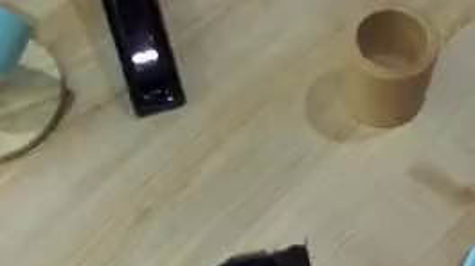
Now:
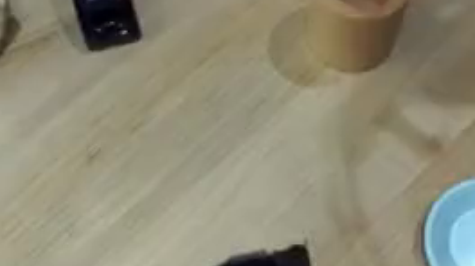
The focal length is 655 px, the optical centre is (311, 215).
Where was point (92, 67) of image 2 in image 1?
[141, 132]
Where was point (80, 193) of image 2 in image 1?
[130, 250]
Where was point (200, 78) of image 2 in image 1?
[241, 138]
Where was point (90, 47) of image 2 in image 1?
[139, 114]
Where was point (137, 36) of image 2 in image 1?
[182, 102]
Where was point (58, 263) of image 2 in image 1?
out of view
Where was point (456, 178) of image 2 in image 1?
out of view
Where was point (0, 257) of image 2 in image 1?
out of view
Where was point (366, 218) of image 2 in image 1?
out of view
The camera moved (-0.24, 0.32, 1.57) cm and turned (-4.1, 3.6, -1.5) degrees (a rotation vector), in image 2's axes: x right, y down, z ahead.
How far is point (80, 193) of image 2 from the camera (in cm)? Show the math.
Match in image 1: (130, 250)
Lens distortion: small
Without the rotation = (130, 250) rotated by (4.1, -3.6, 1.5) degrees = (85, 198)
Parallax in x = 85 - 80 = 5 px, too small to triangulate
Depth by eye ≈ 38.1 cm
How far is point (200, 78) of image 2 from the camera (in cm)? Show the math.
Match in image 1: (241, 138)
Lens distortion: small
Without the rotation = (241, 138) rotated by (4.1, -3.6, 1.5) degrees = (201, 87)
Parallax in y = 87 - 78 = 9 px, too small to triangulate
Depth by eye ≈ 41.2 cm
